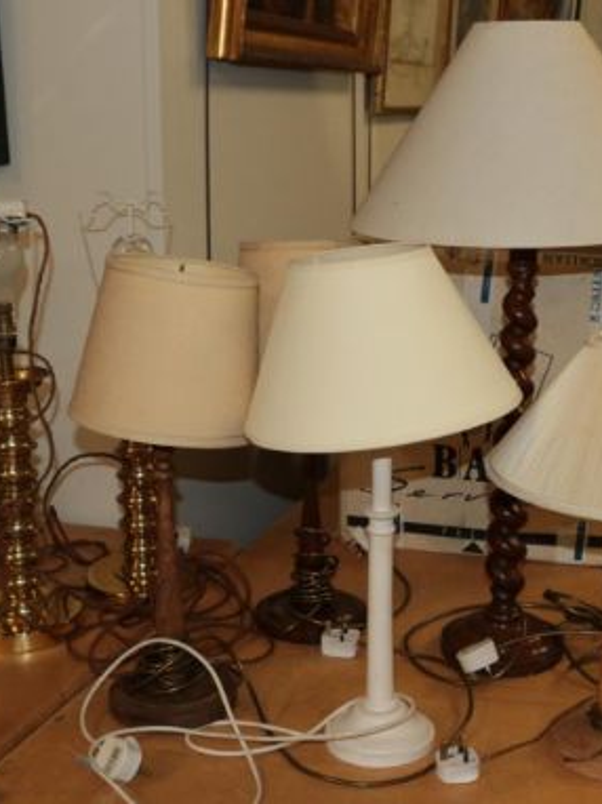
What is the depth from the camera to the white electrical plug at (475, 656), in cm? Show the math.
Edge pixels: (459, 666), (498, 650)
Physical size across the line of sight ≈ 4.3 cm
Apparent size = √((498 − 459)² + (666 − 650)²) = 42 px
Focal length ≈ 1170 px
Distance from the camera = focal length × physical size ÷ apparent size = 1170 × 4.3 ÷ 42 = 119.8 cm
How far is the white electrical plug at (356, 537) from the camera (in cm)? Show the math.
Edge pixels: (359, 526), (360, 552)
Physical size across the line of sight ≈ 3.6 cm
Apparent size = √((360 − 359)² + (552 − 526)²) = 26 px
Distance from the camera = focal length × physical size ÷ apparent size = 1170 × 3.6 ÷ 26 = 162.0 cm
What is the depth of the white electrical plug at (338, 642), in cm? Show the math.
Edge pixels: (319, 642), (359, 642)
Physical size across the line of sight ≈ 4.3 cm
Apparent size = 359 − 319 = 40 px
Distance from the camera = focal length × physical size ÷ apparent size = 1170 × 4.3 ÷ 40 = 125.8 cm
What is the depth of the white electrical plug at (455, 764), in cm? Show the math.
Edge pixels: (435, 764), (480, 764)
Physical size across the line of sight ≈ 4.0 cm
Apparent size = 480 − 435 = 45 px
Distance from the camera = focal length × physical size ÷ apparent size = 1170 × 4.0 ÷ 45 = 104.0 cm
